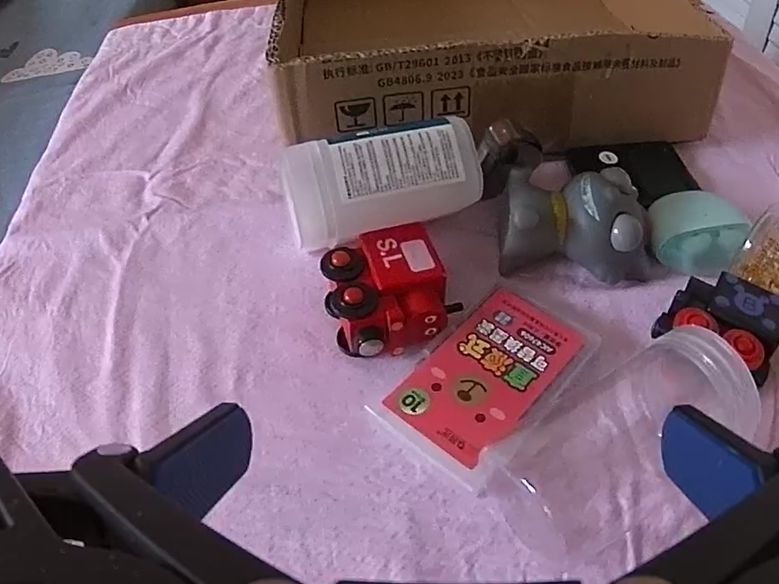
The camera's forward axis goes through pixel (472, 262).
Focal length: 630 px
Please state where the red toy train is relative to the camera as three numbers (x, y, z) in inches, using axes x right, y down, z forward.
(-1.1, 0.5, 9.9)

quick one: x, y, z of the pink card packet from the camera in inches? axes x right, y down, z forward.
(0.4, 1.8, 9.6)

